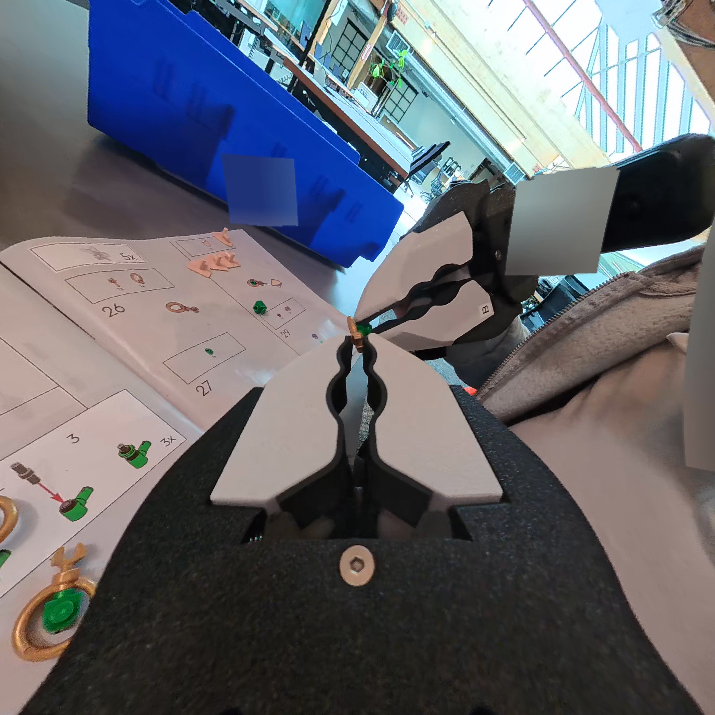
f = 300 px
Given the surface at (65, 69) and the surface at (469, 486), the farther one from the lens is the surface at (65, 69).
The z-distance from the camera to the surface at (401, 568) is 1.9 inches.
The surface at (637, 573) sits 6.8 inches from the camera.
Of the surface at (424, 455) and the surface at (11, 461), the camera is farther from the surface at (11, 461).
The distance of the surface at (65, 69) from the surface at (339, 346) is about 17.3 inches.
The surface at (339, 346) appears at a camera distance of 4.5 inches.
